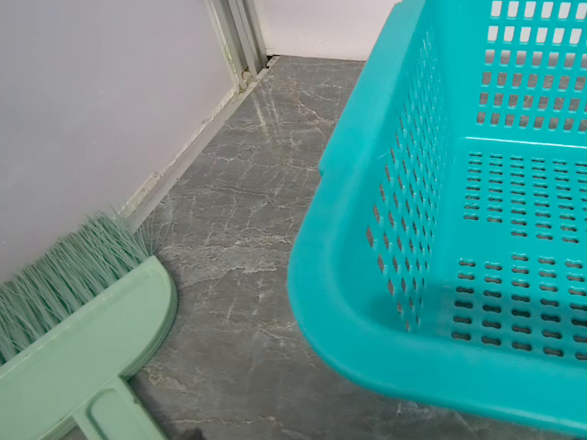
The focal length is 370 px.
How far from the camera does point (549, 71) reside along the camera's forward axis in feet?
0.787

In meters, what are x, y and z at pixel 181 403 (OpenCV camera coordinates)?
(-0.052, 0.085, 0.197)

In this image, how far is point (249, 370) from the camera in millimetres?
200

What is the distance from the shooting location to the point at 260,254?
0.821ft

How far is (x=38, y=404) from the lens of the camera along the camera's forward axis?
0.209m

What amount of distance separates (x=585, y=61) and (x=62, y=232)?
0.397m

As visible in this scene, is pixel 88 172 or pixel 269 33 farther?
pixel 269 33

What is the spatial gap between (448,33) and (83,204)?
0.303m

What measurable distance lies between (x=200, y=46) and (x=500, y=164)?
12.63 inches

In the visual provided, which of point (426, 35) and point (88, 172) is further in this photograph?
point (88, 172)

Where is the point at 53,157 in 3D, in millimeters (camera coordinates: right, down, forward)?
(-164, -40, 319)

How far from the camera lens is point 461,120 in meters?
0.279

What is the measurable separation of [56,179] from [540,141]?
364 mm

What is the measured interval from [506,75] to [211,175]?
0.238 meters

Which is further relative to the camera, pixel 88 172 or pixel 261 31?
pixel 261 31

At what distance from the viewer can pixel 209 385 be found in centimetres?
20.0

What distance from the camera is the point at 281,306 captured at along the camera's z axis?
0.725ft

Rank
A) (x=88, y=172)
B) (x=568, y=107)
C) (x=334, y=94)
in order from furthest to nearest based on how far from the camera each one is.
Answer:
(x=334, y=94)
(x=88, y=172)
(x=568, y=107)

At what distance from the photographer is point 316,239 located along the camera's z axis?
4.60 inches

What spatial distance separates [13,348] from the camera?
23.3 cm

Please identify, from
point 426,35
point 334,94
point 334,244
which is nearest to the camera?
point 334,244

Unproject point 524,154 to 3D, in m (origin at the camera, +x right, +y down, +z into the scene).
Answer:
(0.174, -0.047, 0.253)

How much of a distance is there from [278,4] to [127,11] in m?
0.158
